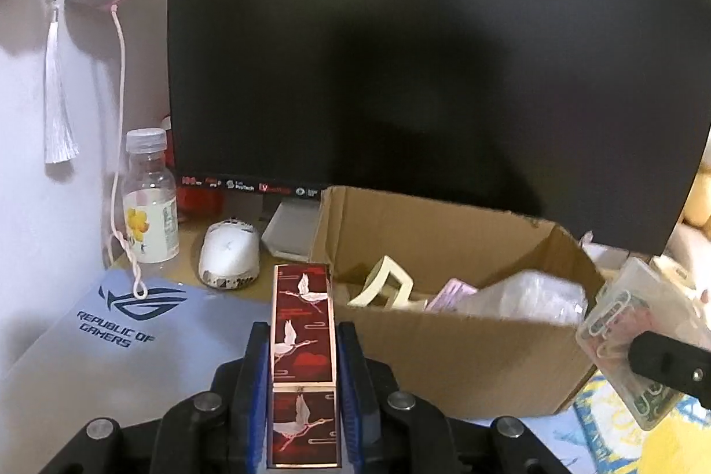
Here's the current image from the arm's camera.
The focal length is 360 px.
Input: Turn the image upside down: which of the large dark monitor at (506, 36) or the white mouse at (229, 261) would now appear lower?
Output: The large dark monitor
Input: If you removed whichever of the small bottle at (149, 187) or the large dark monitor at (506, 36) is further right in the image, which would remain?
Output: The small bottle
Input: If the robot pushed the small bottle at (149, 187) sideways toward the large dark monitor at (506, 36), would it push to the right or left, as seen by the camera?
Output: Right
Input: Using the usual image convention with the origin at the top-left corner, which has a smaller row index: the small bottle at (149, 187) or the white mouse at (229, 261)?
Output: The small bottle
